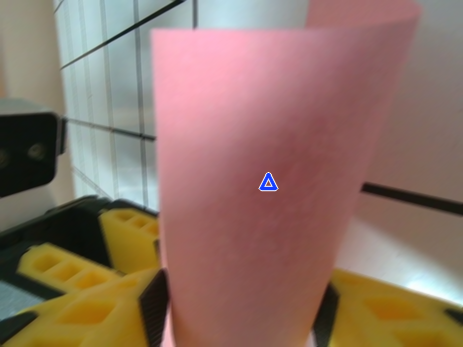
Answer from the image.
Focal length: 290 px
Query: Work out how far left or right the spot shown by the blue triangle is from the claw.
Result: Something like 0.4 cm to the right.
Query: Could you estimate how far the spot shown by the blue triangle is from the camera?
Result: Depth: 5.0 cm.
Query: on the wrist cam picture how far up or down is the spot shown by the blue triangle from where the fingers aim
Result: Looks like 4.9 cm up.
